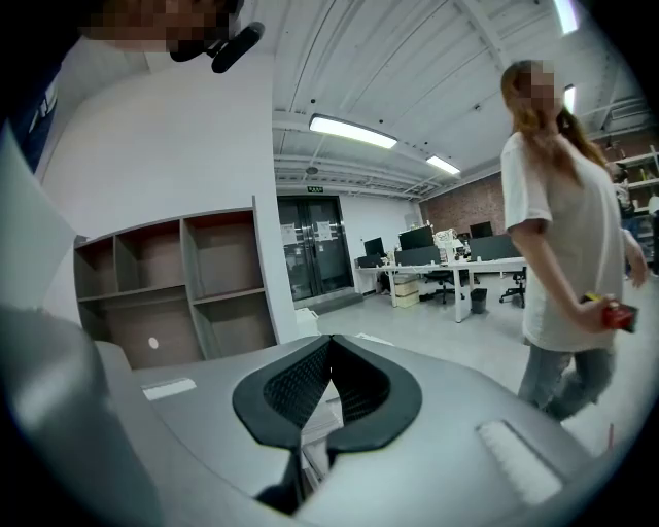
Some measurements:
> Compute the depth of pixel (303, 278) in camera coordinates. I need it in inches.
137.9 in.
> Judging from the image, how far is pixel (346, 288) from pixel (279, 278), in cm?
330.5 cm.
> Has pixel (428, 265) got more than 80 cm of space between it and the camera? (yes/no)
Yes.
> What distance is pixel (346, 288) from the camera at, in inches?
149.9 in.
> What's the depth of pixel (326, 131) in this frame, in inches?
55.5 in.
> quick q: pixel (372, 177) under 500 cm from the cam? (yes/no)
Yes.
